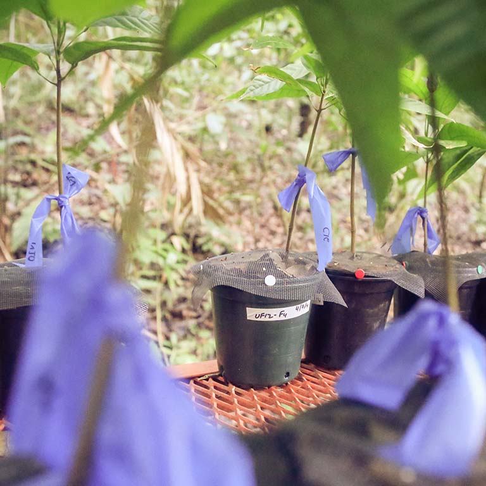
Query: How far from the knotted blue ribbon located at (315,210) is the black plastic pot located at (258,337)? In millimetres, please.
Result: around 223 millimetres
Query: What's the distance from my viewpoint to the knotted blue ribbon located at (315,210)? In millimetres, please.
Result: around 1099 millimetres
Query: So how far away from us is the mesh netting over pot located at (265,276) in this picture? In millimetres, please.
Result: around 1141 millimetres
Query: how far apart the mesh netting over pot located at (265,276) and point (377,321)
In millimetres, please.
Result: around 251 millimetres
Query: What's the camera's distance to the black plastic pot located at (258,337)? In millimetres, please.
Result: around 1167 millimetres
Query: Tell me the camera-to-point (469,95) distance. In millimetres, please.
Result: around 541 millimetres
